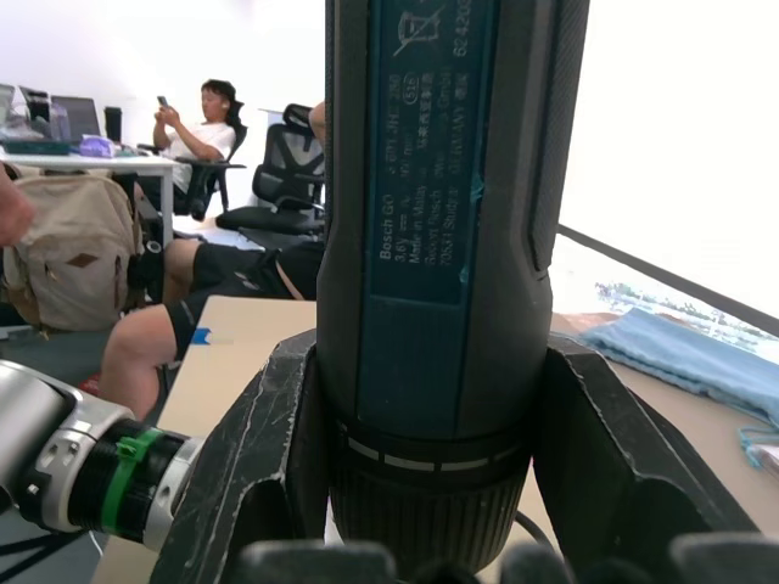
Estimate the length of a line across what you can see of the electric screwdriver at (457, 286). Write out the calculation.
Physical size ≈ 3.3 cm
Edge pixels: (319, 281), (550, 290)
Size in the image = √((550 − 319)² + (290 − 281)²) = 231 px
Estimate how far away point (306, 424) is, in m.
0.067
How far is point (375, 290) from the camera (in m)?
0.066
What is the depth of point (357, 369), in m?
0.071
